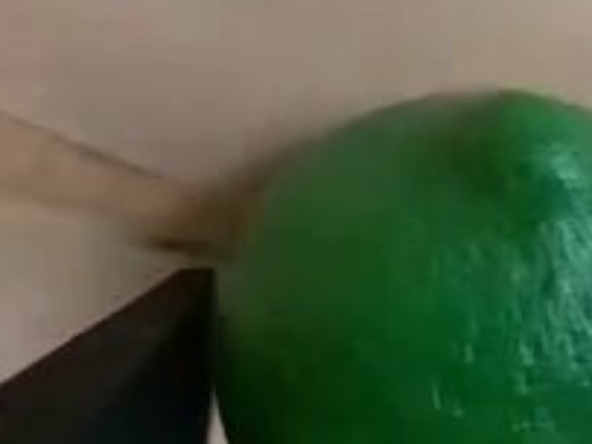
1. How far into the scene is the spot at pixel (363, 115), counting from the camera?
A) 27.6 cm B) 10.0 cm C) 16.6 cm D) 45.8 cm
B
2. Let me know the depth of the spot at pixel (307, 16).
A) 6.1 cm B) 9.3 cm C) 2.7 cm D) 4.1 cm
B
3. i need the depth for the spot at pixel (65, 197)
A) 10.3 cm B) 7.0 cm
A
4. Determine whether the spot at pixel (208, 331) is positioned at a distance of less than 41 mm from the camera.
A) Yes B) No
B
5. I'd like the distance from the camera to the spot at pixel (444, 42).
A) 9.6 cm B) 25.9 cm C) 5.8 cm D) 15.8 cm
A
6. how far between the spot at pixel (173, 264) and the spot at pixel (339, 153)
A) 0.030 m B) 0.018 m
A
